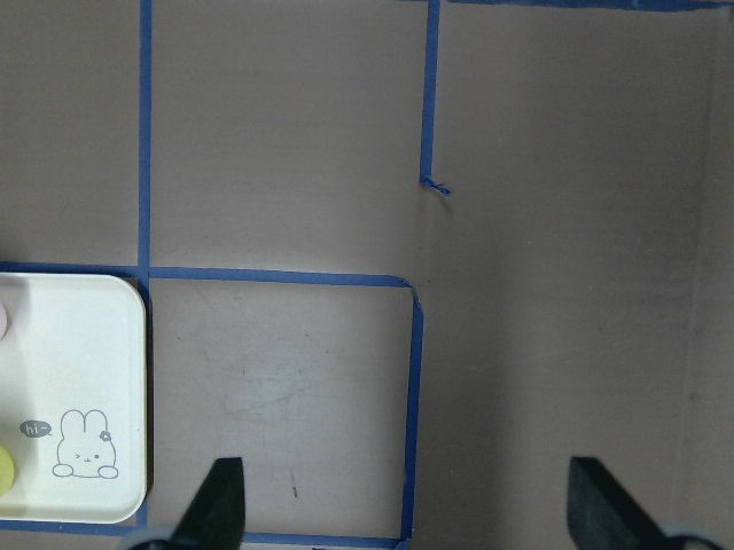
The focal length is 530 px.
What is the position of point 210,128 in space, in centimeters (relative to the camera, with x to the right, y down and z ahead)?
(-13.6, -12.7, 45.3)

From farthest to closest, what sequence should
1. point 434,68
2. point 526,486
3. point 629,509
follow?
1. point 526,486
2. point 434,68
3. point 629,509

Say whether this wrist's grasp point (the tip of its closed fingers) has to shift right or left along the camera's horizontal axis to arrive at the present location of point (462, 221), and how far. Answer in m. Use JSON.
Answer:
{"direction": "right", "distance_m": 0.068}

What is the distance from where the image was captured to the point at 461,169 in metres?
0.45

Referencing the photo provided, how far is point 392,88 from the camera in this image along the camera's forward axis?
0.45 meters

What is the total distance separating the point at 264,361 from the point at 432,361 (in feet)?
0.49

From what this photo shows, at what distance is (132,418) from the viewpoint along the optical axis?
18.62 inches

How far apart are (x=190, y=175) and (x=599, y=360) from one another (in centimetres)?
38.9

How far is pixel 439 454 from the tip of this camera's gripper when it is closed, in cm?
33.4

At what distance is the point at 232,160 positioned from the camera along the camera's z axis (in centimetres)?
45.6

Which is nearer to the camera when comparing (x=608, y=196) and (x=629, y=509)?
(x=629, y=509)

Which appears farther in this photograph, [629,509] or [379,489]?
[379,489]

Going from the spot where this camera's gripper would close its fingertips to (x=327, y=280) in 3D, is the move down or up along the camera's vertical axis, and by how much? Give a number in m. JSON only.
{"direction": "up", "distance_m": 0.055}

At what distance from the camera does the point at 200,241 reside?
46.1 centimetres

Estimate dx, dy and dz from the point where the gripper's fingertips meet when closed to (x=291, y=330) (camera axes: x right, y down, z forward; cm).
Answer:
(-8.1, -1.1, 30.7)

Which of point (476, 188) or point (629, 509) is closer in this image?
point (629, 509)

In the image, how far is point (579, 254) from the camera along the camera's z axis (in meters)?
0.46

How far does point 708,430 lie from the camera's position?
1.544 feet

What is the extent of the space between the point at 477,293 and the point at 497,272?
0.03 m

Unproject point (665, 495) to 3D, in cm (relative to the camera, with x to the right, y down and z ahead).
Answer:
(26.6, 19.6, 47.6)

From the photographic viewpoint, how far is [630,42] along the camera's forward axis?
17.48 inches

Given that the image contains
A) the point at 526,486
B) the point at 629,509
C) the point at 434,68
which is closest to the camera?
the point at 629,509

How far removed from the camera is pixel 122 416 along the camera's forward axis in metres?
0.47

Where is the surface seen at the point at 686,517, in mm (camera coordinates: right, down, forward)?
(286, 217, 477)

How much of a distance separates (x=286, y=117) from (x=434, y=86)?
0.419ft

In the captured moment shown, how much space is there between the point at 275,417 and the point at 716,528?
0.41 m

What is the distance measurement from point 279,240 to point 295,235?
1.5 centimetres
